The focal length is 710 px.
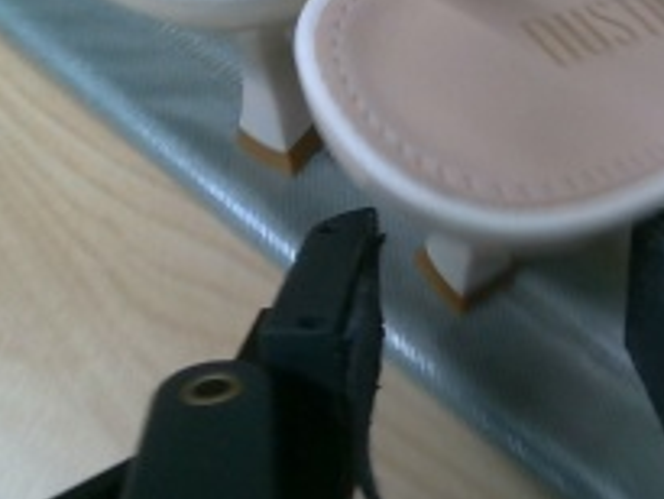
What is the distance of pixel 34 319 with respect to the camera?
0.530 ft

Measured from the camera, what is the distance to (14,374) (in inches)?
6.19

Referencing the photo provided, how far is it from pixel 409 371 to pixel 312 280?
62 millimetres

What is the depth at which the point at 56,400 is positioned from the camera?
15.3 centimetres

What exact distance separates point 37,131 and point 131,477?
139 millimetres

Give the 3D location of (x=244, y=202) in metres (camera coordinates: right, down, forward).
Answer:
(-0.018, -0.011, 0.160)

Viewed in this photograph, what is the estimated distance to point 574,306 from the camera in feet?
0.459

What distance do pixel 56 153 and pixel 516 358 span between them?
118 mm

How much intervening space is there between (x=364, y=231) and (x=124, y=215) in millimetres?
88

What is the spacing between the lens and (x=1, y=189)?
0.578 feet

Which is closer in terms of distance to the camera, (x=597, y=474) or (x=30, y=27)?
(x=597, y=474)

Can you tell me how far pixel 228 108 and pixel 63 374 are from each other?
6.7 centimetres

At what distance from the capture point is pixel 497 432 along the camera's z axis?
0.438 feet

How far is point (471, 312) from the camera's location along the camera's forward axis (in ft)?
0.468

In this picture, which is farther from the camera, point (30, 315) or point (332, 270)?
point (30, 315)

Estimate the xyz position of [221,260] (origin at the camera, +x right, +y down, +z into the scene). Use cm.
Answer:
(-2.3, 0.2, 16.0)

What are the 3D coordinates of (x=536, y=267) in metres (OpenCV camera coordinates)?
(0.043, 0.004, 0.144)

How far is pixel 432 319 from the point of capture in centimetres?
14.3

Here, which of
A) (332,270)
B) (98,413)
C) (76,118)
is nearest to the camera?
(332,270)

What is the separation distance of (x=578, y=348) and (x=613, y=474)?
0.025 metres

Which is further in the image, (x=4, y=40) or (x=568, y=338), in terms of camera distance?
(x=4, y=40)

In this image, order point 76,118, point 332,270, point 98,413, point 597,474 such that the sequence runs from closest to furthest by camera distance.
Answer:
point 332,270 → point 597,474 → point 98,413 → point 76,118

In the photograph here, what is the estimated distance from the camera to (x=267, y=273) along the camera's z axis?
157 mm
